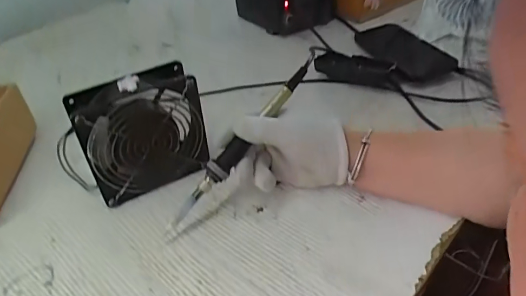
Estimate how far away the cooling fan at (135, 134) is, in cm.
41.5
